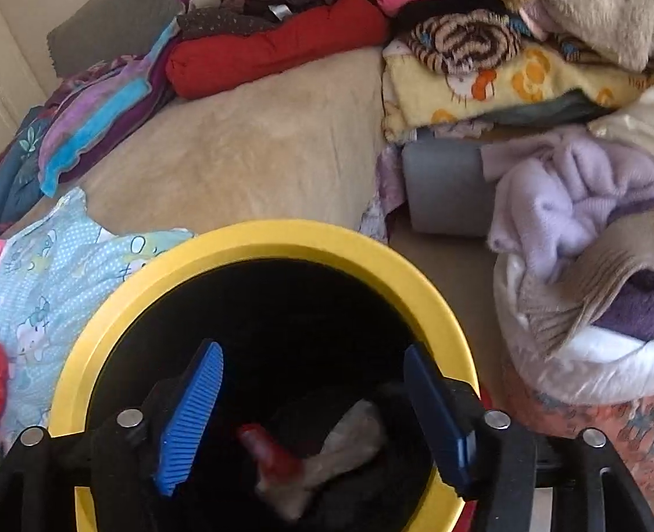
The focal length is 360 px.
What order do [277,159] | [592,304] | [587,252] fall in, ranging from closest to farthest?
[592,304]
[587,252]
[277,159]

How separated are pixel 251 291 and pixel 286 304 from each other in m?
0.030

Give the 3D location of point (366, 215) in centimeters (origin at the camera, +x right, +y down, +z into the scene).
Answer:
(7.6, -9.7, 67.6)

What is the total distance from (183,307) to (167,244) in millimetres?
109

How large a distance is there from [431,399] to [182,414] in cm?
6.3

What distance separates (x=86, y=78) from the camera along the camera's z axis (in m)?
1.094

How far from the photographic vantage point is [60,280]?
0.342 meters

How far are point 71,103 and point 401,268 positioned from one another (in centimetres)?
91.5

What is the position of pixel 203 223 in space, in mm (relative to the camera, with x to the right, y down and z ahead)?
(-137, -47, 380)

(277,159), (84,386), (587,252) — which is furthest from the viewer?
(277,159)

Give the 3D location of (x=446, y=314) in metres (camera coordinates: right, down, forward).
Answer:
(0.063, 0.025, 0.178)

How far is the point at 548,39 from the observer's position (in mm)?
477

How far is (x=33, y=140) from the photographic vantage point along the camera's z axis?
0.727 meters

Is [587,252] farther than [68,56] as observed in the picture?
No

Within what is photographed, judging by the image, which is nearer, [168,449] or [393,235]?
[168,449]

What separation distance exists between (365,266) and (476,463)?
15.9cm

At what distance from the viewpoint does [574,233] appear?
12.57 inches

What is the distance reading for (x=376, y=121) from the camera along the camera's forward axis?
2.241ft

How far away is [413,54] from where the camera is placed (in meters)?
0.600

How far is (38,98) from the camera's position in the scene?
2007 millimetres

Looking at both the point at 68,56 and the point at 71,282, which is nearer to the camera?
the point at 71,282

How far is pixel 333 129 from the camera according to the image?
551 mm

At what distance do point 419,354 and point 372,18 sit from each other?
74.1 cm
